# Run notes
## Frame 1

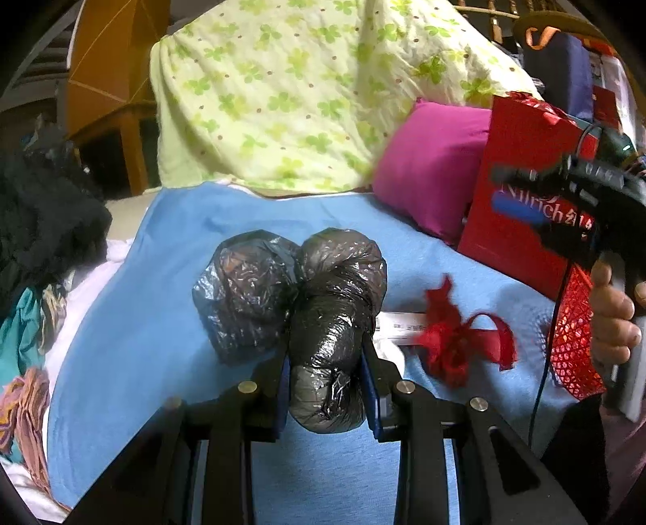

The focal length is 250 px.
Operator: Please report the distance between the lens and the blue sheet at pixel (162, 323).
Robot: 0.308 metres
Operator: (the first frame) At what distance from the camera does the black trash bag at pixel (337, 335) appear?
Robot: 0.102 metres
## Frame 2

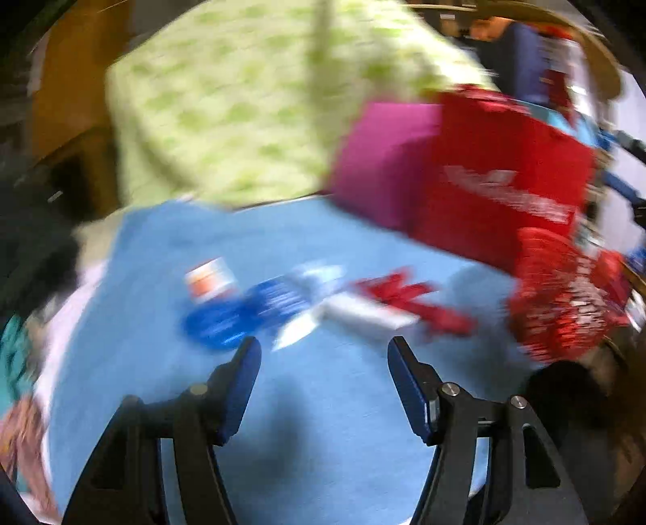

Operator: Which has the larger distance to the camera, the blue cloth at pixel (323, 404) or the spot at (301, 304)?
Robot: the spot at (301, 304)
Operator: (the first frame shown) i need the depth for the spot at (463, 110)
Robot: 0.436 metres
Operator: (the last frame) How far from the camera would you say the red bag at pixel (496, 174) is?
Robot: 0.314 metres
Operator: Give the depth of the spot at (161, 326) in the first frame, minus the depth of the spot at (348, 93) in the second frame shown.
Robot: -0.388 metres
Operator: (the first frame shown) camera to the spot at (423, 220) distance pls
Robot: 0.510 metres
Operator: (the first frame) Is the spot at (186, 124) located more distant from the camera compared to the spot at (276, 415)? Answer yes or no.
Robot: yes
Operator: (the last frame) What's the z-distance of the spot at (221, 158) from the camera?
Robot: 0.794 metres
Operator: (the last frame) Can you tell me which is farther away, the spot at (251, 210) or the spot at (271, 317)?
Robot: the spot at (251, 210)
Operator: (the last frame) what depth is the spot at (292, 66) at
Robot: 0.739 metres
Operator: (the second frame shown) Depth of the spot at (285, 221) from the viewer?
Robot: 0.609 metres
